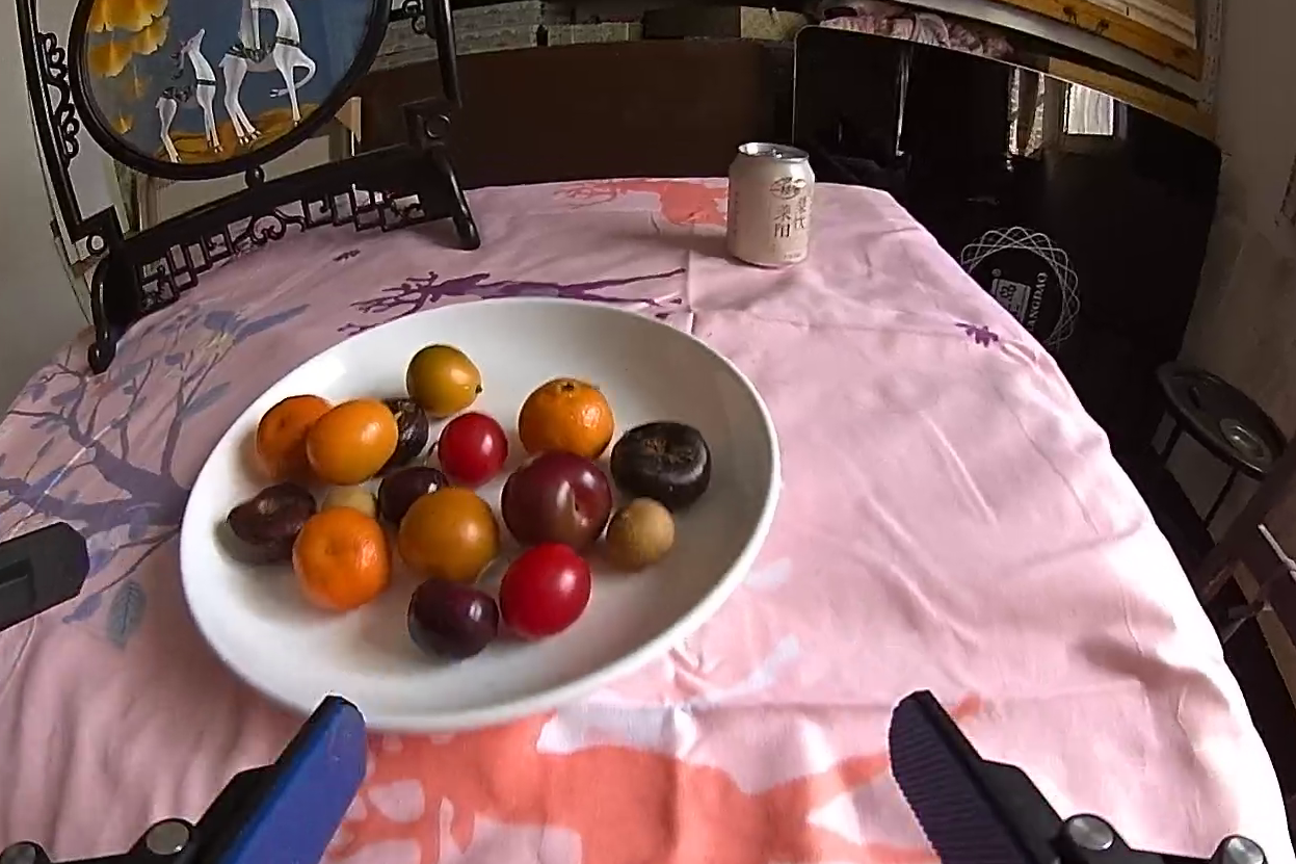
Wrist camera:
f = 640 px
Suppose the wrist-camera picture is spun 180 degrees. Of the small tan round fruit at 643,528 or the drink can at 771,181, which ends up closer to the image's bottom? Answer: the drink can
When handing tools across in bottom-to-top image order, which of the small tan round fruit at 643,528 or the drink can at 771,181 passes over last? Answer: the drink can
